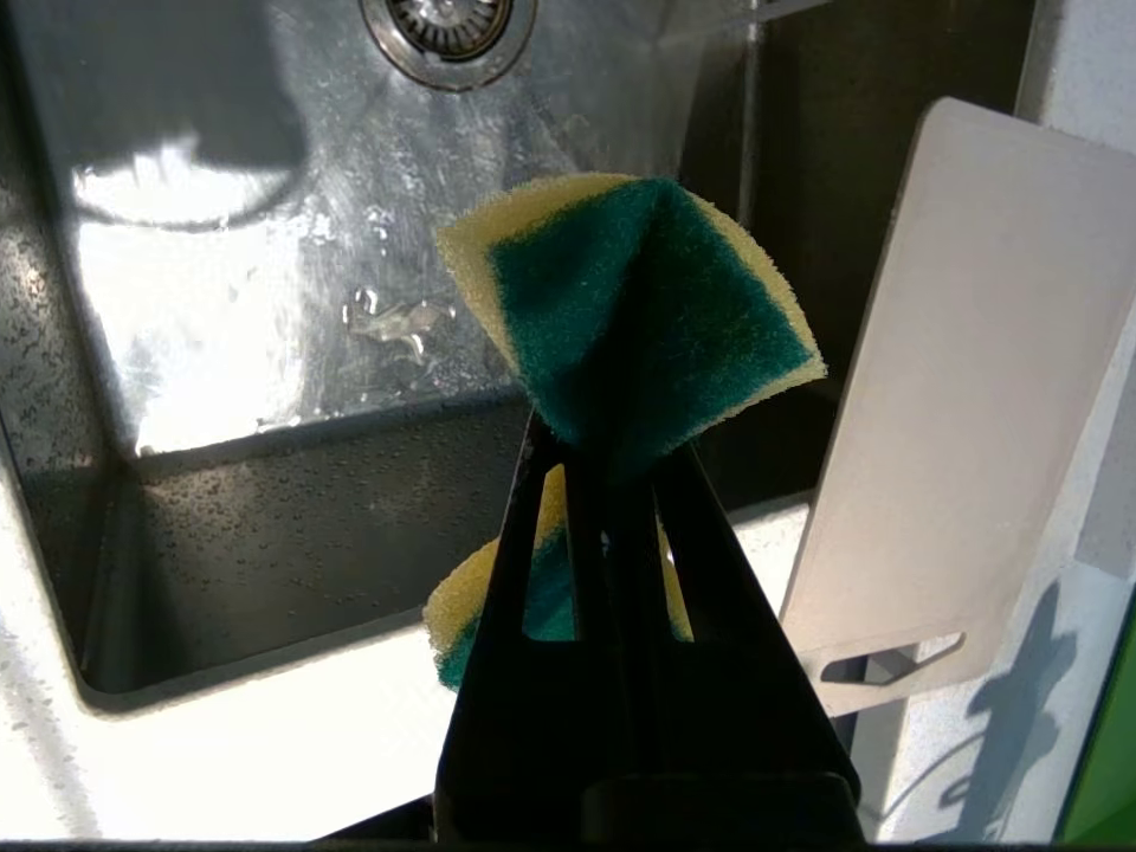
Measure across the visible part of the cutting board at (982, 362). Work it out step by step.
Real size ≈ 36.8 cm
Edges: (876, 703), (1055, 133)
Size in the image = √((1055 - 876)² + (703 - 133)²) = 597 px
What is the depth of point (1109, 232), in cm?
45.6
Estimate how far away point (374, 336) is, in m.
0.517
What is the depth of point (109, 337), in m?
0.431
